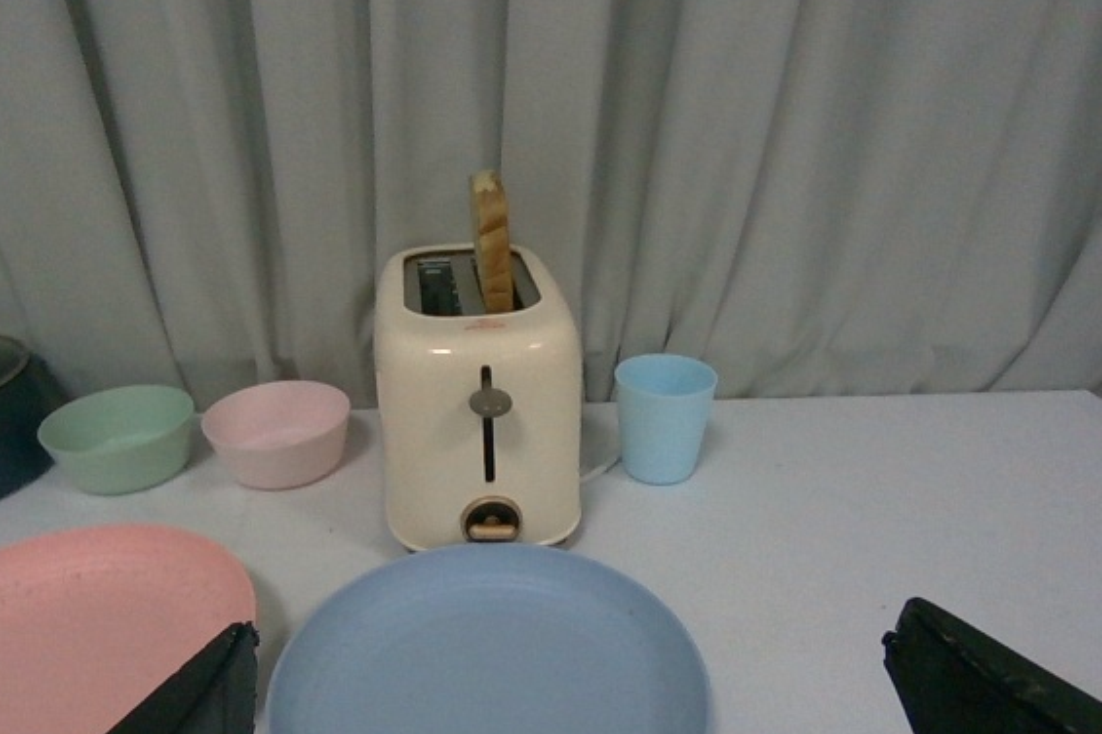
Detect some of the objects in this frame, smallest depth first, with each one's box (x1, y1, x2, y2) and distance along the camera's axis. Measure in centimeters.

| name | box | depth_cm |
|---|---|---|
| cream toaster | [374, 244, 583, 550] | 44.7 |
| bread slice | [470, 170, 515, 312] | 48.6 |
| light blue cup | [614, 353, 718, 484] | 56.6 |
| green bowl | [37, 385, 195, 496] | 67.4 |
| pink bowl | [201, 381, 351, 490] | 67.6 |

